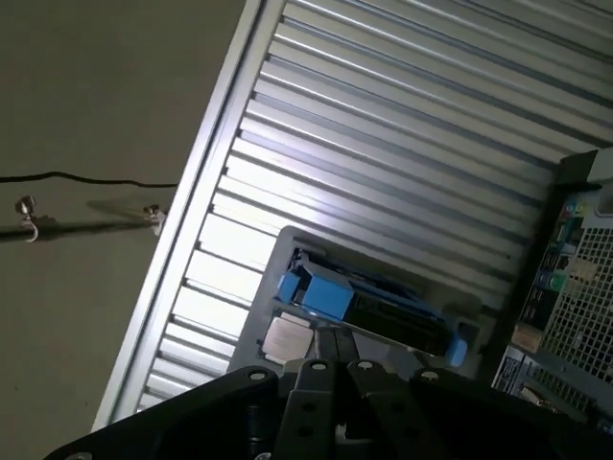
What's the distance from my viewpoint to the point at 18,69 in inches? 45.4 inches
delta depth the point at 594,186 vs the point at 326,338 in inches? 6.7 inches
farther from camera: the point at 420,410 or the point at 384,203? The point at 384,203
what depth is the point at 416,50 at
Answer in inches. 14.8 inches
How much distance lies between the point at 594,186 and the point at 67,422, point to point in inches? 59.4 inches
Compute the depth of the point at 67,422 in camera coordinates. Answer in inches. 47.7 inches
